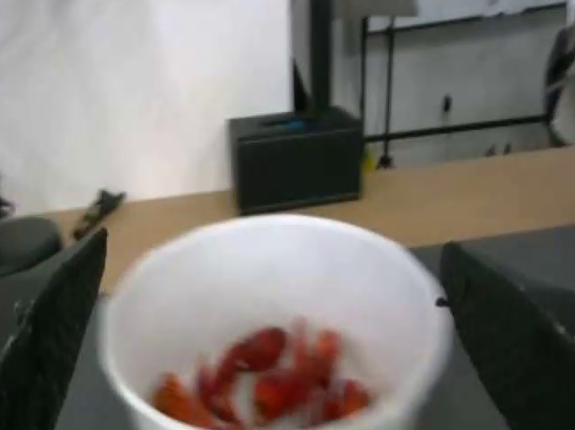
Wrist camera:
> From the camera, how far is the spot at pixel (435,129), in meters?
3.168 meters
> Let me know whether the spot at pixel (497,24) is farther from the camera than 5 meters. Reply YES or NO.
NO
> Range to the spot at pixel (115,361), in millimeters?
268 millimeters
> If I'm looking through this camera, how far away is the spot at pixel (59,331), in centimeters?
9.8 centimeters
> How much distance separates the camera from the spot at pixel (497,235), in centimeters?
60.7 centimeters
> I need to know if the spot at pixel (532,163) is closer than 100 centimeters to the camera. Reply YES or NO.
YES
